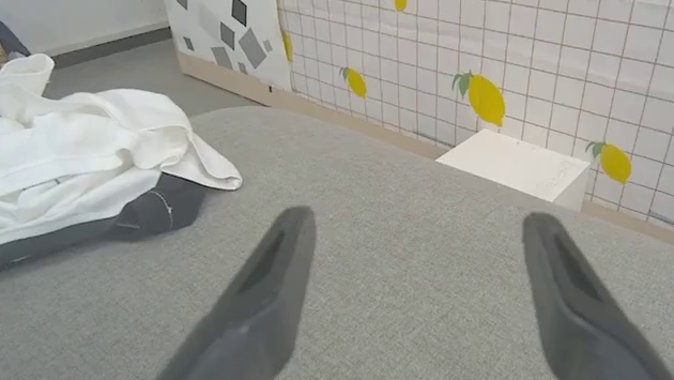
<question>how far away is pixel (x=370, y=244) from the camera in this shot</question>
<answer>about 35.2 centimeters</answer>
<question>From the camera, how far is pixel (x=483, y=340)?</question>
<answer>about 27.2 centimeters</answer>
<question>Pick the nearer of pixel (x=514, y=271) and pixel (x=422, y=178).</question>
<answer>pixel (x=514, y=271)</answer>
